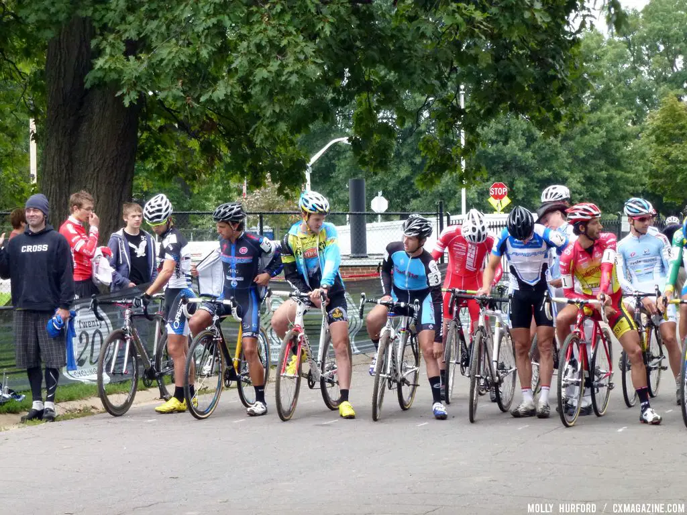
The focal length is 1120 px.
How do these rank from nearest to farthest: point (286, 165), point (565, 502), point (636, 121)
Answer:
1. point (565, 502)
2. point (286, 165)
3. point (636, 121)

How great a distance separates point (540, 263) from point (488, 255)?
68.2 inches

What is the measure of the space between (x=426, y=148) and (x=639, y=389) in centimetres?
973

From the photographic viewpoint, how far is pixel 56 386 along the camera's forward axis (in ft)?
34.9

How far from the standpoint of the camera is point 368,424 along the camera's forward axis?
1006cm

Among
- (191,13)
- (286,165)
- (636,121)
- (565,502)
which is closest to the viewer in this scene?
(565,502)

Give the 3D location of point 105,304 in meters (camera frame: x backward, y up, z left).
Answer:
(-11.80, -0.49, 2.50)

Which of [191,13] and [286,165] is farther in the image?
[286,165]

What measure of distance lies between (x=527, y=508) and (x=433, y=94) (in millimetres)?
10131

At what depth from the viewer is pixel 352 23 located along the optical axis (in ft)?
49.2

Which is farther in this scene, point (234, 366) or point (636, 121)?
point (636, 121)

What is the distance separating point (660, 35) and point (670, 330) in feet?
240

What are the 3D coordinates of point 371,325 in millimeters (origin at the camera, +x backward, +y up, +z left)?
(-10867, -659, -270)

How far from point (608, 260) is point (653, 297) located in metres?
1.99

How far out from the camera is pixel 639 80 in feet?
251

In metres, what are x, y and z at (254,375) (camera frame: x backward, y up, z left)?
(-10.59, -1.11, 0.84)

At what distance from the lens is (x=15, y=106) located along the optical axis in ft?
67.3

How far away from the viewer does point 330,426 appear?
9.96 m

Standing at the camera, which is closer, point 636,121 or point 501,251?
point 501,251

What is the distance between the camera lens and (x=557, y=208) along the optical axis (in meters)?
11.4

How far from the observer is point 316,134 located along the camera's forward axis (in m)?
64.6

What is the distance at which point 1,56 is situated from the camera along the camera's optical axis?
1917cm

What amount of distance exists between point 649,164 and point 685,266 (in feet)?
180
